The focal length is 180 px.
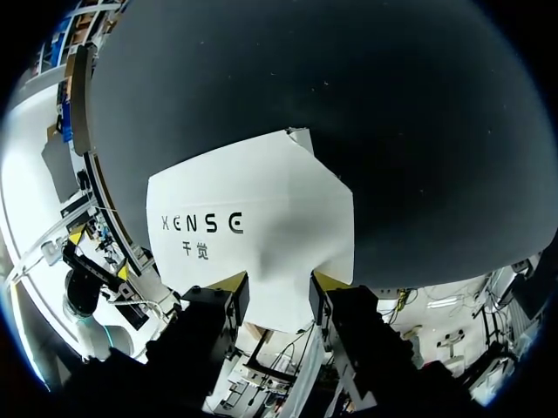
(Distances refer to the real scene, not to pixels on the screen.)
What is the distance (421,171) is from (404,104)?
0.06 meters

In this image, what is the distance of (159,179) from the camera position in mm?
169

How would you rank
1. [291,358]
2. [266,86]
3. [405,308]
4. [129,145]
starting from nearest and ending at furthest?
[266,86]
[129,145]
[405,308]
[291,358]

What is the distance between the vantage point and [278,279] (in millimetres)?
119

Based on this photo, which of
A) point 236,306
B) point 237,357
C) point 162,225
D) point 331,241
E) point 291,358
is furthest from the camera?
point 237,357

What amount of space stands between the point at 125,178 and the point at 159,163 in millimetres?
198

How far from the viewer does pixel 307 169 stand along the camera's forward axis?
0.11m

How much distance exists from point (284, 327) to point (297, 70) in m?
0.20

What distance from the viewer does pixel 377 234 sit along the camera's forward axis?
6.07 inches

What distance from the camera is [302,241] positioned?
0.369 feet

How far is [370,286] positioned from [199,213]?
0.20 metres

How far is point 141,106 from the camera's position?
0.650 ft

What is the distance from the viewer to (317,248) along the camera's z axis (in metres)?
0.11

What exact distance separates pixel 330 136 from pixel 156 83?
25.1 centimetres

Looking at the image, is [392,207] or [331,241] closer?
[331,241]

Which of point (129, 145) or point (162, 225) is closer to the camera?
point (162, 225)

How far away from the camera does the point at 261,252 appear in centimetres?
12.2

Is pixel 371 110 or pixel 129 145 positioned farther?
pixel 129 145

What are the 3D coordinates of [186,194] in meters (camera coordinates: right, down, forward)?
(-0.083, -0.013, 0.146)

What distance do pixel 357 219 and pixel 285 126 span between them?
4.05 inches

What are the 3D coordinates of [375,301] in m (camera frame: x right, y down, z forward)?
(0.043, 0.042, 0.068)

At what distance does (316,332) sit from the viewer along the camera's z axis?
2.682 feet

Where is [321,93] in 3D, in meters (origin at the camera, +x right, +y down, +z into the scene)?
(0.031, -0.090, 0.119)
